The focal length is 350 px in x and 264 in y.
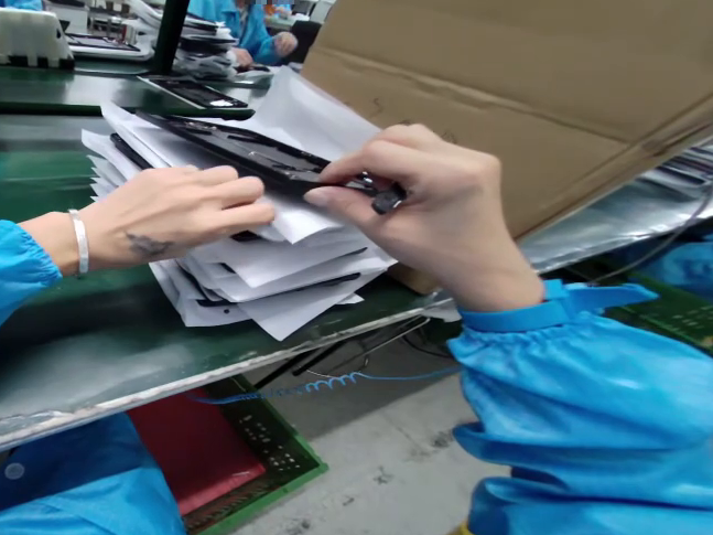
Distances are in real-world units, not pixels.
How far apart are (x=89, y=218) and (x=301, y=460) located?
2.789 feet

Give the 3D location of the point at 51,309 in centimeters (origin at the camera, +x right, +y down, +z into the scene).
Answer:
(-22.5, 3.8, 22.2)

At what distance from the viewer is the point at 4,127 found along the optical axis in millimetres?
909

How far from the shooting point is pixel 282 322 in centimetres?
33.3

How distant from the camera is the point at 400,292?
0.513 metres

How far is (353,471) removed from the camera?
1.041m

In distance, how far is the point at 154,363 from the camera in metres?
0.232

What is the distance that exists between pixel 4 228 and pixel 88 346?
0.144 meters

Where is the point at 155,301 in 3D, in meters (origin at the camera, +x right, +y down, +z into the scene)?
(-0.156, 0.035, 0.288)

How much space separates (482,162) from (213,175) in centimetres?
13.0

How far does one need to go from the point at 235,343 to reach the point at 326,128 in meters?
0.308

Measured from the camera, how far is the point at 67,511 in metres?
0.204

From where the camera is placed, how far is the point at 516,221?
17.21 inches

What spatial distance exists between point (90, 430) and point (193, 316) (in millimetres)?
242

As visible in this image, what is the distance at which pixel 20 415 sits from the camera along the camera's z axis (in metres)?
0.140

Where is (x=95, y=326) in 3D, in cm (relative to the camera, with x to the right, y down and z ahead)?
(-18.5, 5.8, 23.2)

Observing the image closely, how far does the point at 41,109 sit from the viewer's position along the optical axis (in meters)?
0.984
